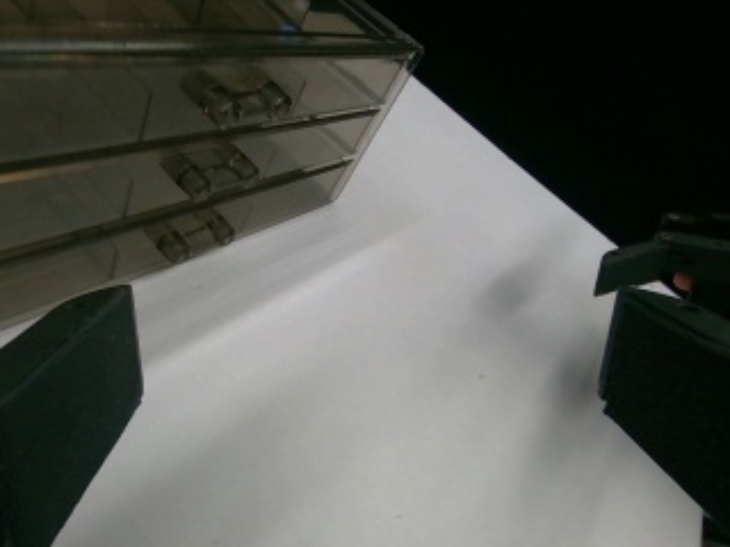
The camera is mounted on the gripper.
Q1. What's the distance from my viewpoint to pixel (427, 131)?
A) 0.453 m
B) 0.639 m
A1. A) 0.453 m

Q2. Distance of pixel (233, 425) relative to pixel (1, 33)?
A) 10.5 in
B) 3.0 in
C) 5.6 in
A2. C) 5.6 in

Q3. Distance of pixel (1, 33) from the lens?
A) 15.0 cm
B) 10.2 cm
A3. B) 10.2 cm

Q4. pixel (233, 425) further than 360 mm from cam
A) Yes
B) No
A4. B) No

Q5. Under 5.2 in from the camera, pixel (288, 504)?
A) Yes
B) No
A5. B) No

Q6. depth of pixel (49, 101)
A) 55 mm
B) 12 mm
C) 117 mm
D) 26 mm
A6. C) 117 mm

